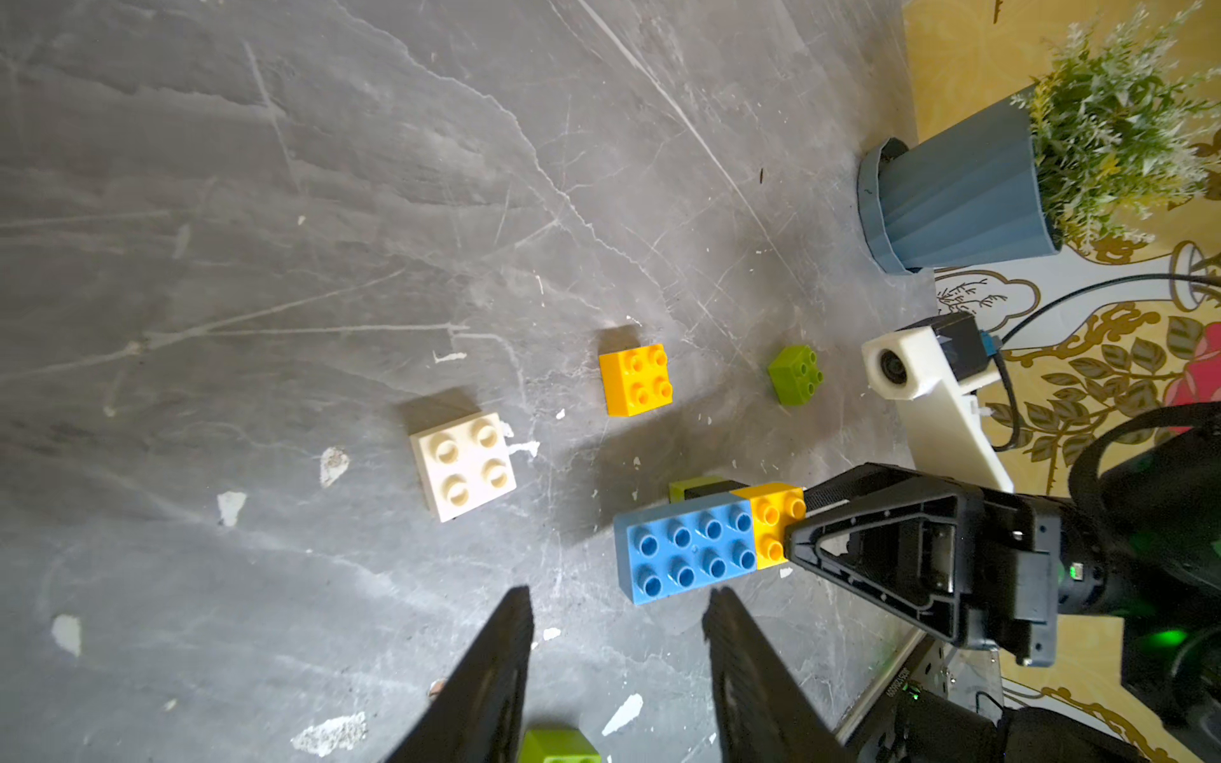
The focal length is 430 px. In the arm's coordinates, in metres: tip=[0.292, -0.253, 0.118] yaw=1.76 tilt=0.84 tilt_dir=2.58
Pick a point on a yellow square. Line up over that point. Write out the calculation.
Yellow square: pixel (638, 388)
Going straight down, the gripper lands at: (459, 521)
Gap right in the image ≈ 0.080 m
Gap up in the image ≈ 0.056 m
Image right, in the arm's axes = (cos(yaw), sin(yaw)) = (cos(1.76), sin(1.76)) = (-0.188, 0.982)
Image up, in the arm's axes = (-sin(yaw), cos(yaw)) = (-0.982, -0.188)
Move = gap right × image right + gap up × image up = 0.080 × (-0.188, 0.982) + 0.056 × (-0.982, -0.188) = (-0.070, 0.068) m
New position = tip + move = (0.292, -0.253) + (-0.070, 0.068) = (0.222, -0.185) m
Distance to move = √((-0.070)² + 0.068²) = 0.098 m
Lined up already (within 0.02 m)? 0.098 ≥ 0.02, so no
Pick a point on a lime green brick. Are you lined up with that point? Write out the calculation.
Lime green brick: pixel (795, 372)
Going straight down, the gripper lands at: (459, 521)
Gap right in the image ≈ 0.228 m
Gap up in the image ≈ 0.072 m
Image right, in the arm's axes = (cos(yaw), sin(yaw)) = (cos(1.76), sin(1.76)) = (-0.188, 0.982)
Image up, in the arm's axes = (-sin(yaw), cos(yaw)) = (-0.982, -0.188)
Move = gap right × image right + gap up × image up = 0.228 × (-0.188, 0.982) + 0.072 × (-0.982, -0.188) = (-0.114, 0.210) m
New position = tip + move = (0.292, -0.253) + (-0.114, 0.210) = (0.178, -0.043) m
Distance to move = √((-0.114)² + 0.210²) = 0.239 m
Lined up (within 0.02 m)? 0.239 ≥ 0.02, so no
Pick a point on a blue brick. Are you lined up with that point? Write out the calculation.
Blue brick: pixel (671, 560)
Going straight down, the gripper lands at: (459, 521)
Gap right in the image ≈ 0.074 m
Gap up in the image ≈ -0.015 m
Image right, in the arm's axes = (cos(yaw), sin(yaw)) = (cos(1.76), sin(1.76)) = (-0.188, 0.982)
Image up, in the arm's axes = (-sin(yaw), cos(yaw)) = (-0.982, -0.188)
Move = gap right × image right + gap up × image up = 0.074 × (-0.188, 0.982) + (-0.015) × (-0.982, -0.188) = (0.001, 0.075) m
New position = tip + move = (0.292, -0.253) + (0.001, 0.075) = (0.293, -0.178) m
Distance to move = √(0.001² + 0.075²) = 0.075 m
Lined up (within 0.02 m)? 0.075 ≥ 0.02, so no
